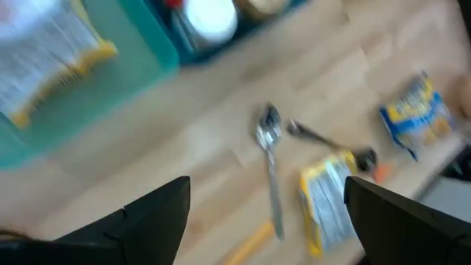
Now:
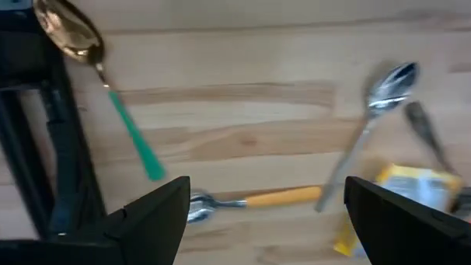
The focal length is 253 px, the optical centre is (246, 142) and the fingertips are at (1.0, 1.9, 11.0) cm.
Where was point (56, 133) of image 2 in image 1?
out of view
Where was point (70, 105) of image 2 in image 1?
out of view
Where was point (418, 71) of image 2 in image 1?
[275, 109]
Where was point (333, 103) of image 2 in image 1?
[237, 158]
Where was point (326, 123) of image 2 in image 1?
[242, 173]
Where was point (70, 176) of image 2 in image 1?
out of view
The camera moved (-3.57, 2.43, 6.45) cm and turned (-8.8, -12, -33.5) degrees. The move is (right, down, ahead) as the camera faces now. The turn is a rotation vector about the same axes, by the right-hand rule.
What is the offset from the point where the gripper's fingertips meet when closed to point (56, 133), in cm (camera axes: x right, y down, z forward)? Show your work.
Same point in image 1: out of view, so can't triangulate
Estimated depth ≈ 25.4 cm
Right of the camera ≈ -19.4 cm
Down from the camera ≈ -0.9 cm
Offset = (right, down, depth) - fingertips = (-19.4, -0.9, 25.4) - (1.0, 1.9, 11.0) = (-20.4, -2.8, 14.4) cm
Is that point where the fingertips would close? no
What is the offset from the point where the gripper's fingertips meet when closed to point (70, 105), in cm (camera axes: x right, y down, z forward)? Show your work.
Same point in image 1: out of view, so can't triangulate
Estimated depth ≈ 25.4 cm
Right of the camera ≈ -18.0 cm
Down from the camera ≈ -3.8 cm
Offset = (right, down, depth) - fingertips = (-18.0, -3.8, 25.4) - (1.0, 1.9, 11.0) = (-19.0, -5.7, 14.4) cm
Is that point where the fingertips would close? no
